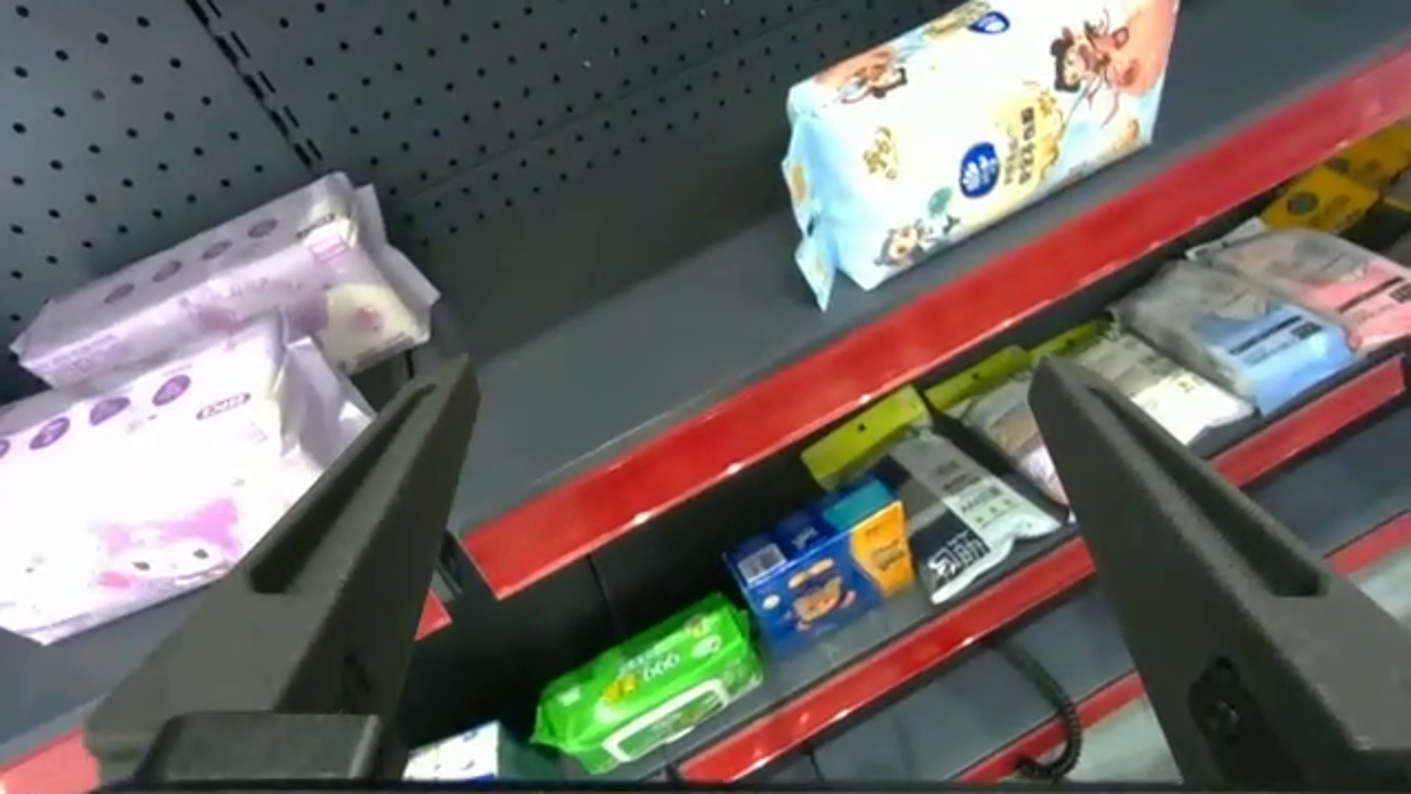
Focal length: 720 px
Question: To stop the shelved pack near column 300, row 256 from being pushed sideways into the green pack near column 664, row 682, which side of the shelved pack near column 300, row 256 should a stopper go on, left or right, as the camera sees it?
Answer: right

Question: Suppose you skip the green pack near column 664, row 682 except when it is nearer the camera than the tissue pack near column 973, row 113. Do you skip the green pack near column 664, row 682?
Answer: yes

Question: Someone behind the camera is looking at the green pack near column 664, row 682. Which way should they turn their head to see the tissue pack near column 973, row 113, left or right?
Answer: right

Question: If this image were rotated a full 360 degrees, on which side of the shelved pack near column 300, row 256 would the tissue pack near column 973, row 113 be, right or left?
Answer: right

